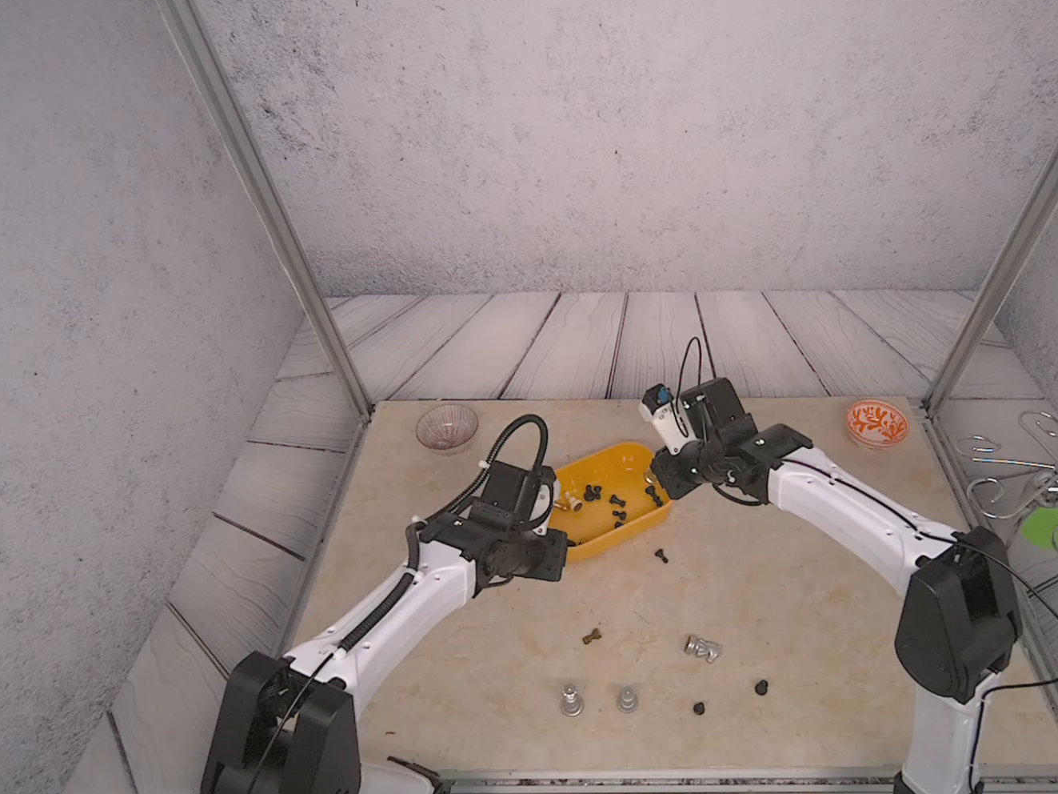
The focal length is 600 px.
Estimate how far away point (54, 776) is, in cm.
58.8
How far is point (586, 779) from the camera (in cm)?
81.5
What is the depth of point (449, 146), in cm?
89.3
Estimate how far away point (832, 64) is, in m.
0.813
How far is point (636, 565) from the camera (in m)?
1.003
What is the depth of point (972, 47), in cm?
79.3
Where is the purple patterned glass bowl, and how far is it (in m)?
(446, 426), 1.167 m
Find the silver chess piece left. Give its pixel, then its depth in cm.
(571, 706), 83.7 cm
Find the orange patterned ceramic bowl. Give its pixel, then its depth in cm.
(877, 425), 116.3 cm
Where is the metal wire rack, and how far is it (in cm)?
(1047, 477), 75.4 cm
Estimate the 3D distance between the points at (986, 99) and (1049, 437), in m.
0.477
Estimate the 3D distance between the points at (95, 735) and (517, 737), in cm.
46.4
